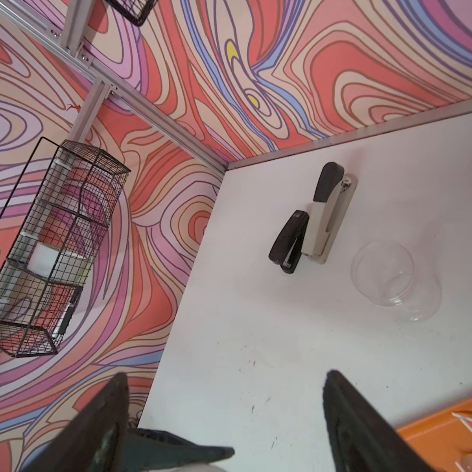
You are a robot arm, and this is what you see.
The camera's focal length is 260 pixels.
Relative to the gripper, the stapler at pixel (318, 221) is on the right.
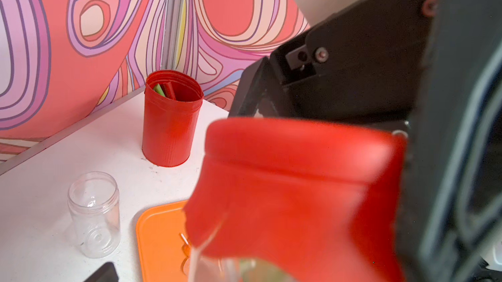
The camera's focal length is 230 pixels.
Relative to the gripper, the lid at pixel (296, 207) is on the right.
